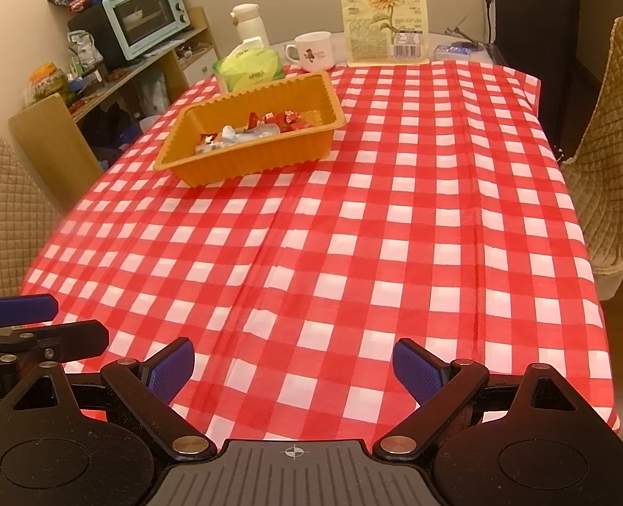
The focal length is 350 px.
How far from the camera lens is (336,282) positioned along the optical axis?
354 millimetres

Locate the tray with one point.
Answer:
[257,139]

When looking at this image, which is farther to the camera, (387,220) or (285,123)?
(285,123)

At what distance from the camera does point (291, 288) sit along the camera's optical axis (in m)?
0.357

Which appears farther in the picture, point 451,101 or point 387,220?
point 451,101

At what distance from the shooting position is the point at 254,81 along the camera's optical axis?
27.20 inches

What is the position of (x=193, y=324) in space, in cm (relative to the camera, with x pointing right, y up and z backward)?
(-12.3, -7.5, -35.0)

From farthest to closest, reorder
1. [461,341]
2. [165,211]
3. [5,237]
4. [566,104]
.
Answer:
1. [566,104]
2. [5,237]
3. [165,211]
4. [461,341]

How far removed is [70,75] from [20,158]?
40.8 cm

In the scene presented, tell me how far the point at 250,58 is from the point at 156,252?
0.482 metres

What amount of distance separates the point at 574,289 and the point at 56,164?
1.440 metres

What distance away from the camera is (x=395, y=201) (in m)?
0.416

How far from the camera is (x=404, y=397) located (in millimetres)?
266

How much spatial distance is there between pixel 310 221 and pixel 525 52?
1.009 metres

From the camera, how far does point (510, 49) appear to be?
33.75 inches

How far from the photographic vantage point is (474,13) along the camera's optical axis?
1.055 m

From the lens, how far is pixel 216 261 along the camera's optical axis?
40.4 centimetres

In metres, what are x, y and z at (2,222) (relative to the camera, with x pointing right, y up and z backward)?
(-0.975, 0.101, -0.801)
